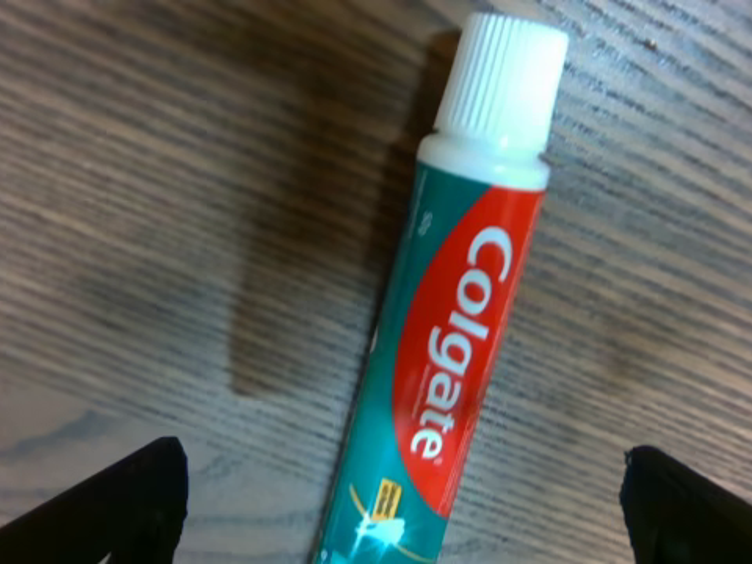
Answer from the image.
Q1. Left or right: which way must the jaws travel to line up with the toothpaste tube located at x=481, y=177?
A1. Right.

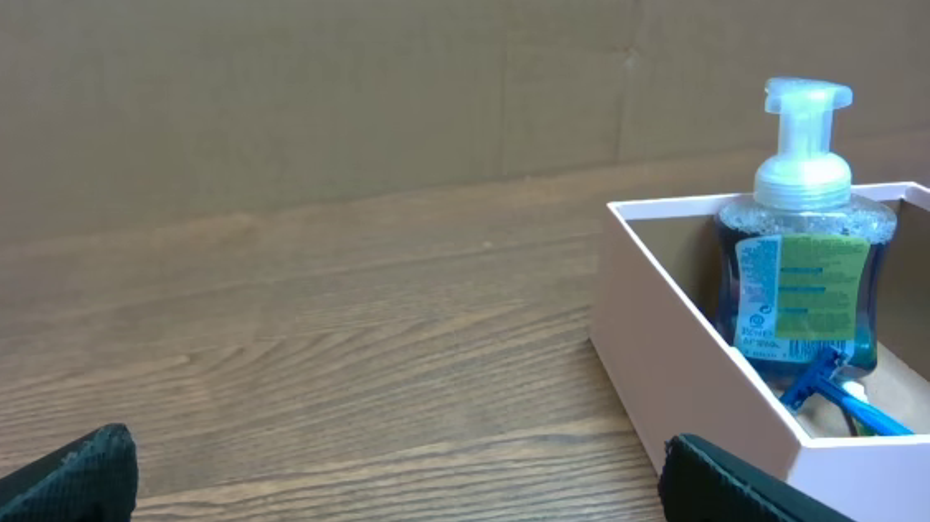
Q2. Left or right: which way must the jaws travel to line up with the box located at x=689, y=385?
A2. Right.

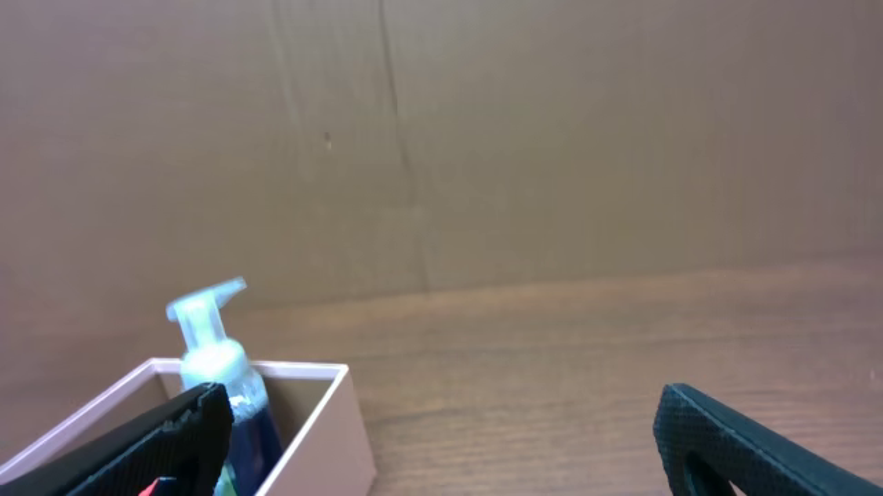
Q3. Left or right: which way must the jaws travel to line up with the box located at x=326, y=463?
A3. Left.

